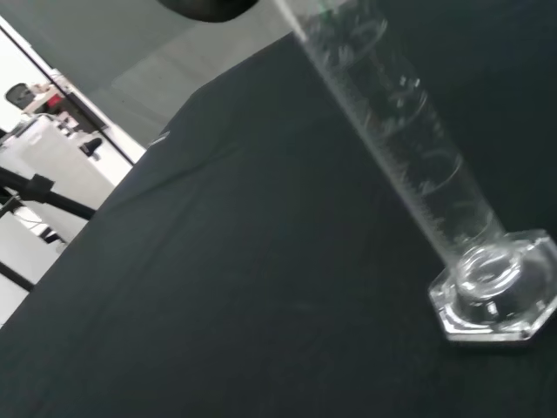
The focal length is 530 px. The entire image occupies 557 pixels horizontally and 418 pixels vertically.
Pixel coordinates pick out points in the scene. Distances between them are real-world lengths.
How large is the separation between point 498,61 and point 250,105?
36.3cm

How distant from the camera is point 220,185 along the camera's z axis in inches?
21.27

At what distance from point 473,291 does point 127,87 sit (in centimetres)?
229.5

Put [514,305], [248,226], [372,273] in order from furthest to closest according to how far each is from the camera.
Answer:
[248,226] → [372,273] → [514,305]

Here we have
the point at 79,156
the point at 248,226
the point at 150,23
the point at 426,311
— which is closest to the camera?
the point at 426,311

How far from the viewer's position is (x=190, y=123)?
0.82 m

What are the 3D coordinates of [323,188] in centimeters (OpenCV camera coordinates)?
(3.2, -1.6, 40.3)

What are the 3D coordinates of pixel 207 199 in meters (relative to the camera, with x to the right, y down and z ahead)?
(-0.074, -0.010, 0.536)

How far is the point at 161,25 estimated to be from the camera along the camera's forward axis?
6.699 ft

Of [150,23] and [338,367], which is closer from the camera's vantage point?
[338,367]

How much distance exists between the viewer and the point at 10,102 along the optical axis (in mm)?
5391

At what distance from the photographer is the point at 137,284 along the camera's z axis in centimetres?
48.6

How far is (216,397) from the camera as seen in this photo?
30.2 centimetres

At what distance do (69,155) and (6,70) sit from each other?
3.72 m

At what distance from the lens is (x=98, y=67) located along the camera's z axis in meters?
2.30

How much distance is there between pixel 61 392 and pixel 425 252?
0.31 meters

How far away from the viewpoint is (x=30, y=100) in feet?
17.82

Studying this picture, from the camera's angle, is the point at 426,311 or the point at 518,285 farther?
the point at 426,311

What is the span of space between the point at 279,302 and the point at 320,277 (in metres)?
0.03

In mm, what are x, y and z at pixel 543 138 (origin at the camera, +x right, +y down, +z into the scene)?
(143, -39, 293)

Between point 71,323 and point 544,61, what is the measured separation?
456 mm

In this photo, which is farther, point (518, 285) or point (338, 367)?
point (338, 367)

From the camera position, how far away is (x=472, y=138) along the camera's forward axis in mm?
333
